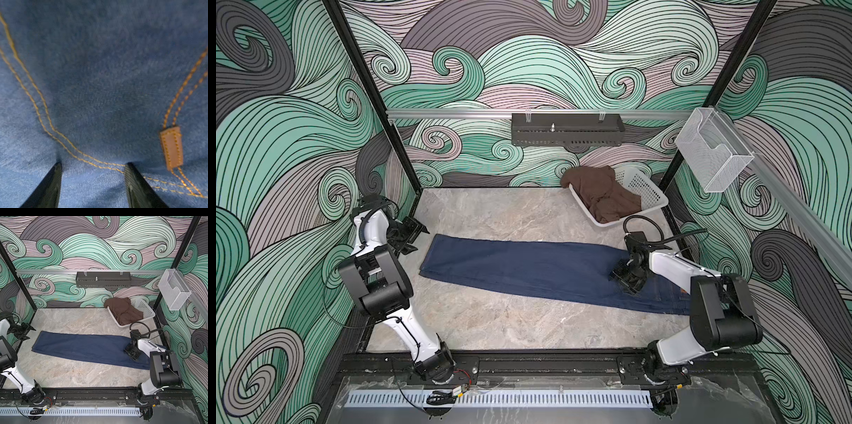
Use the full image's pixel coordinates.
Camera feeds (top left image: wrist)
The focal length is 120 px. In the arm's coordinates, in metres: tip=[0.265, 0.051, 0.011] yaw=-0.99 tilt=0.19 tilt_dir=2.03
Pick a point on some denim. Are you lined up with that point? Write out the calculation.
Denim: pixel (83, 81)
Going straight down, the gripper lands at: (90, 169)
Error right in the picture ≈ -0.004 m
Error up in the picture ≈ 0.068 m
Picture right, in the arm's axes = (cos(yaw), sin(yaw)) = (cos(-0.99), sin(-0.99)) = (0.549, -0.836)
Picture up, in the arm's axes = (-sin(yaw), cos(yaw)) = (0.836, 0.549)
Move = error right · picture right + error up · picture up = -0.004 · (0.549, -0.836) + 0.068 · (0.836, 0.549) = (0.055, 0.041) m
Target = tip + move = (0.265, 0.051) + (0.055, 0.041) = (0.320, 0.092) m
Distance to move = √(0.055² + 0.041²) = 0.069 m
Lined up (within 0.02 m)? 0.069 ≥ 0.02, so no
